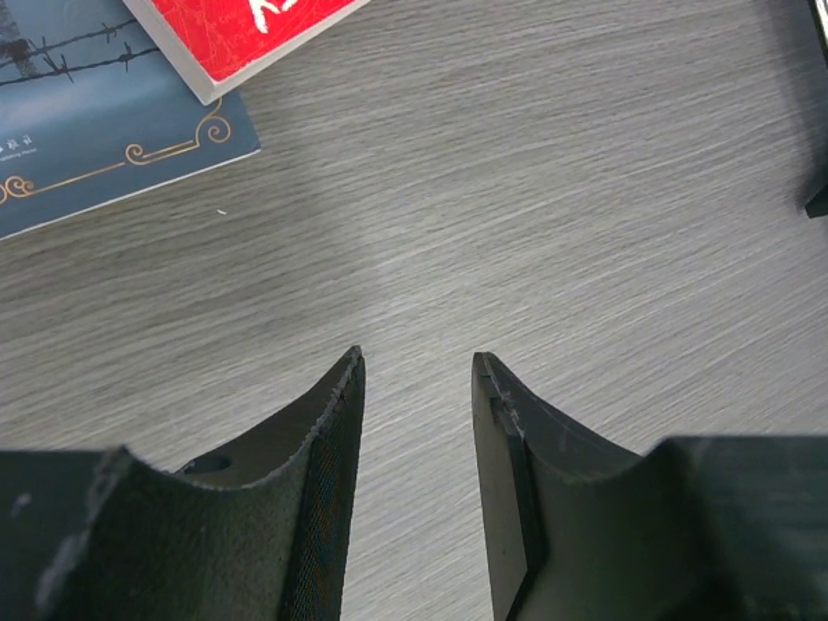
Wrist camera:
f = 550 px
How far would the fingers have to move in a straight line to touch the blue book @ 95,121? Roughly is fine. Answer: around 5 inches
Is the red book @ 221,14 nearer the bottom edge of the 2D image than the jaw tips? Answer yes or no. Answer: no
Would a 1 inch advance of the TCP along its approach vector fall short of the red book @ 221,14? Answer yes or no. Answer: yes
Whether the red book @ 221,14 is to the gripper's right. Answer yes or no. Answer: no
